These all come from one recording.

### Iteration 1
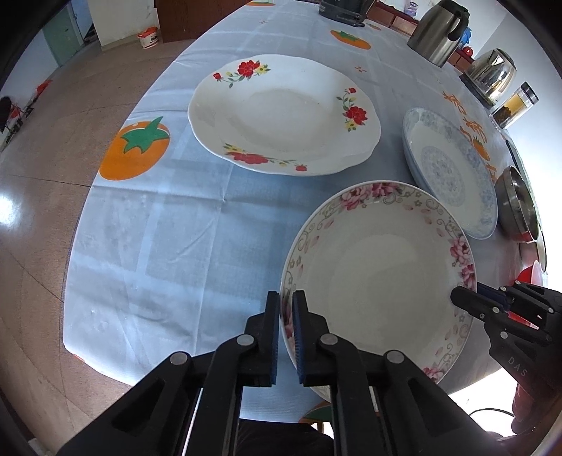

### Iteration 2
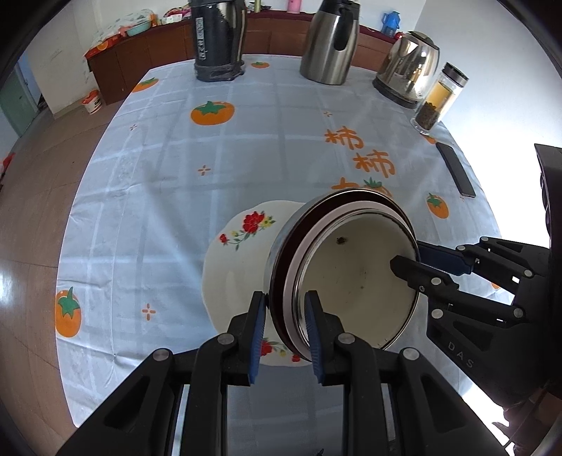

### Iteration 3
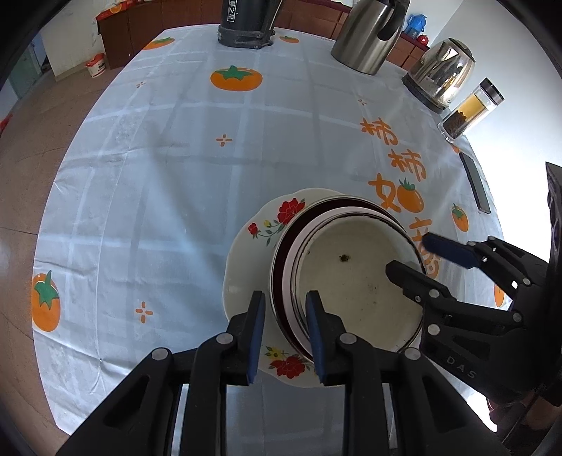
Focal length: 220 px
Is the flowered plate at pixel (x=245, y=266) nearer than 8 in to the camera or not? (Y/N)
Y.
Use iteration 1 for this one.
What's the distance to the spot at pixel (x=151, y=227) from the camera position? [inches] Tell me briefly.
It's roughly 6.0 in from the lens.
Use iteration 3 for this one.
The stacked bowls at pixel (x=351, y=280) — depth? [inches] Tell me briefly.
Estimated at 6.8 in.
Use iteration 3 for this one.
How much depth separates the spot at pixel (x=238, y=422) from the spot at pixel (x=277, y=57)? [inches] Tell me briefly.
Roughly 6.5 in.
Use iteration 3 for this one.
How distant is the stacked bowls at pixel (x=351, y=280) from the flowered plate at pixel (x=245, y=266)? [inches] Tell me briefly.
About 3.4 in apart.
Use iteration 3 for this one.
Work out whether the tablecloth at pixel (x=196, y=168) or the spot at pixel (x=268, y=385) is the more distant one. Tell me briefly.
The tablecloth at pixel (x=196, y=168) is more distant.
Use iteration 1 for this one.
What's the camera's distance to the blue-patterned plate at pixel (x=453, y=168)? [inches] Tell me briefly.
It's about 8.2 in away.
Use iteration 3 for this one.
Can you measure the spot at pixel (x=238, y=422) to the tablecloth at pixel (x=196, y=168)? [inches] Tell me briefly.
I'd say 11.2 in.
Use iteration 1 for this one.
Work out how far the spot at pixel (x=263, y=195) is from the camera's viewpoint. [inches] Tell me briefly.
I'd say 6.6 in.
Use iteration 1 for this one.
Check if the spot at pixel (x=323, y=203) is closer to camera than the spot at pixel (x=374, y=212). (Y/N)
Y.
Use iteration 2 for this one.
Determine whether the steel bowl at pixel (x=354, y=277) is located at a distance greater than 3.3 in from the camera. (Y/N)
Y.
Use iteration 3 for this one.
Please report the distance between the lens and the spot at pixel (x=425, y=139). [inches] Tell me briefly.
Somewhere near 13.6 in.
